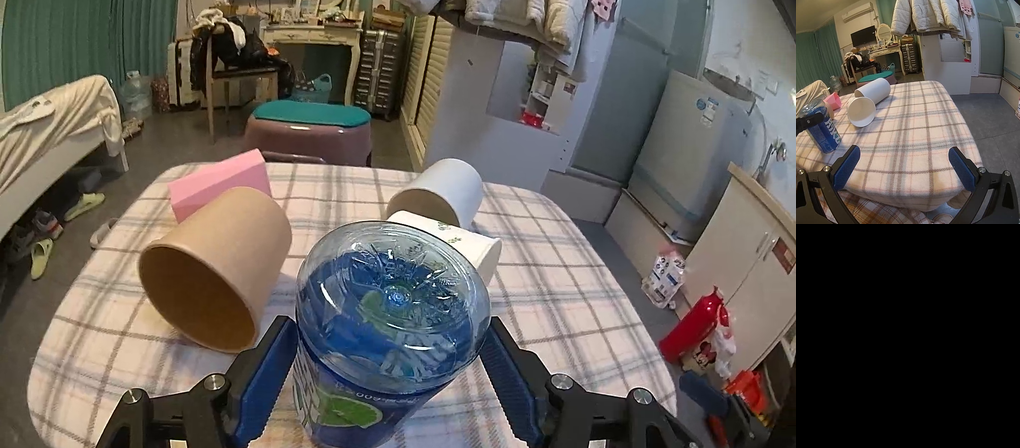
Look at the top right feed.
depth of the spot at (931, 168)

139 mm

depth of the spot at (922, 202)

127 mm

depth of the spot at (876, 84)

301 mm

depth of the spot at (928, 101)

290 mm

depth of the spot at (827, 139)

174 mm

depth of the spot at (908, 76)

2220 mm

